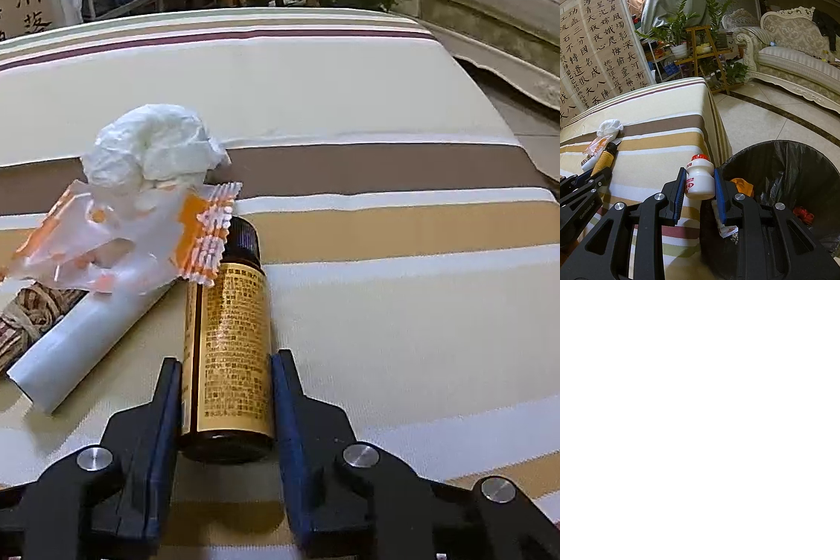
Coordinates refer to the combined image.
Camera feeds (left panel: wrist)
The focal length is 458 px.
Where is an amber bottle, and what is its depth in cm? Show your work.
Position in the image: (225, 347)
Endpoints: (184, 340), (272, 340)
Size in the image = 272 − 184 = 88 px
Actual size ≈ 2.2 cm
Depth = focal length × actual size ÷ size in the image = 458 × 2.2 ÷ 88 = 11.5 cm
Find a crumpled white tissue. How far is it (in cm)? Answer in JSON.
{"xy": [153, 146], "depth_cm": 14.5}
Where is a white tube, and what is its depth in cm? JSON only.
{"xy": [86, 347], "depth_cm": 12.2}
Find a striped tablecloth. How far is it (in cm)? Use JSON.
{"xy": [406, 325], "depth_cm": 13.1}
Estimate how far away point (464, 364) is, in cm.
12.0
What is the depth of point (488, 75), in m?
1.349
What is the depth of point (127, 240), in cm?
12.9
